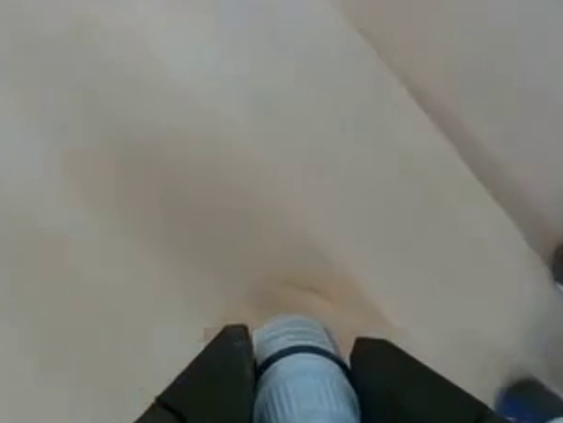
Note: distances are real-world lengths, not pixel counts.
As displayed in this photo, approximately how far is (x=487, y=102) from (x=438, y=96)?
13mm

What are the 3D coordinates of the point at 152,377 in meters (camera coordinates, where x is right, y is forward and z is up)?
(-0.036, 0.166, -0.047)

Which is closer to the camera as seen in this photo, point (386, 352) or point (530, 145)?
point (386, 352)

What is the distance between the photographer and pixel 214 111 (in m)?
0.160

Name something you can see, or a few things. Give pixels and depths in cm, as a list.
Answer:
- little bottle [305, 414]: 8.6 cm
- light wood-grain table [25, 189]: 15.7 cm

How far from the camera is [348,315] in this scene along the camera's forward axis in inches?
6.70

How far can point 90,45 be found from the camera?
0.155 metres

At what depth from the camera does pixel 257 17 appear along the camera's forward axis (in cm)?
15.8

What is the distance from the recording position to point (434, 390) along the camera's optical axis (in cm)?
8.0

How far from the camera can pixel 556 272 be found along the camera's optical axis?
174 mm

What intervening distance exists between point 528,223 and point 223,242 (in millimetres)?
85

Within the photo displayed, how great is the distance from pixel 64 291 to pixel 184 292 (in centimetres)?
3.2

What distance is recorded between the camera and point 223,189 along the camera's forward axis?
163 mm

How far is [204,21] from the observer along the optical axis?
0.515 feet

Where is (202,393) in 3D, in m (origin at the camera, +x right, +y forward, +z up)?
(-0.010, 0.076, -0.023)

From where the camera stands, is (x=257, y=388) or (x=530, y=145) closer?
(x=257, y=388)

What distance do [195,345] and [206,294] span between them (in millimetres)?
15
